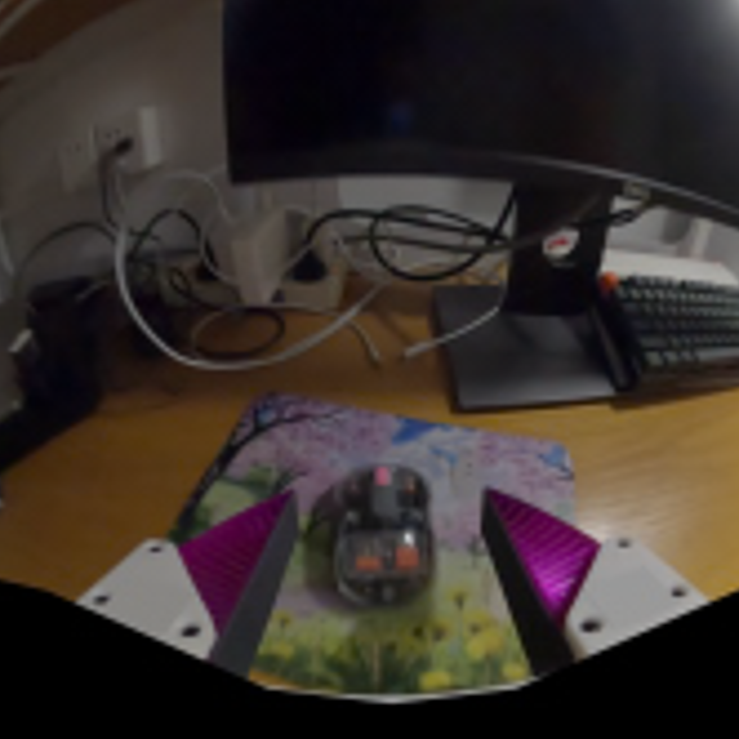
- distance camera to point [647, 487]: 238mm.
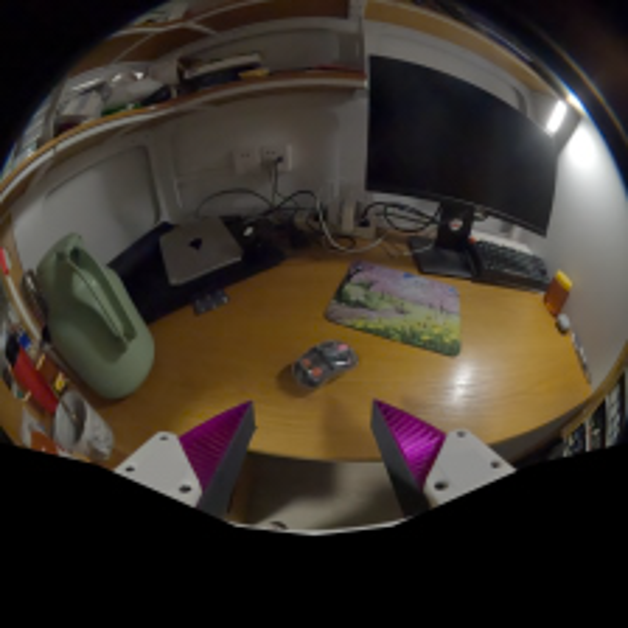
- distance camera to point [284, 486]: 862mm.
